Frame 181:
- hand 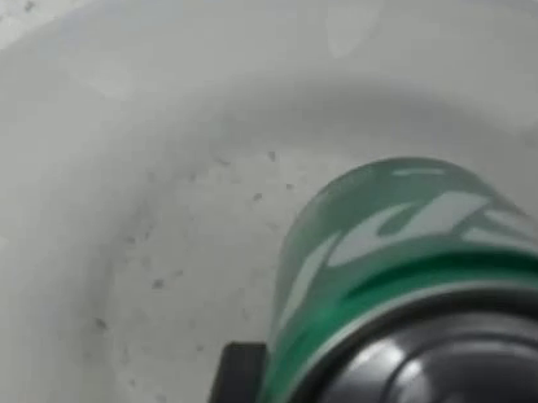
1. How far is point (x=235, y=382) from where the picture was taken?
144 millimetres.
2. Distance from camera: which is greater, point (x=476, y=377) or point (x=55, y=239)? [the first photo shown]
Point (x=55, y=239).
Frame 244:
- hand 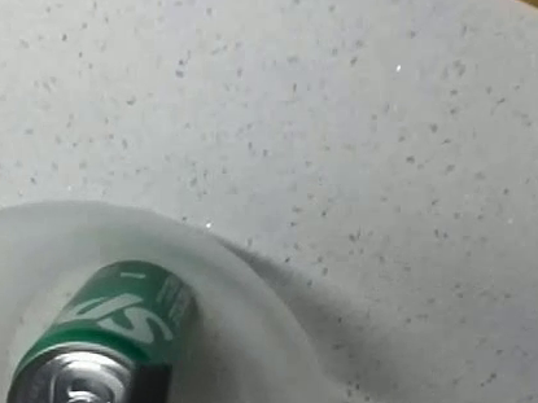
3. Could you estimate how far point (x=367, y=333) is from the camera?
422 millimetres.
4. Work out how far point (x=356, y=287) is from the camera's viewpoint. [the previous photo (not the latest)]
135 millimetres.
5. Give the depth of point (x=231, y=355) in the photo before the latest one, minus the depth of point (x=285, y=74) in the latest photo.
-244 millimetres.
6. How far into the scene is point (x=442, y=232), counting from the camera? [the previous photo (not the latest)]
146 millimetres.
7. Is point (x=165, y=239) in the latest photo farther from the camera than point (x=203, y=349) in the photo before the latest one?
Yes.
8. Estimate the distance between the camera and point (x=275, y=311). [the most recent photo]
420 millimetres.
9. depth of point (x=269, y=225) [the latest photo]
413 millimetres.
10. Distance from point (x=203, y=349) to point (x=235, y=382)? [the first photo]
120 millimetres.
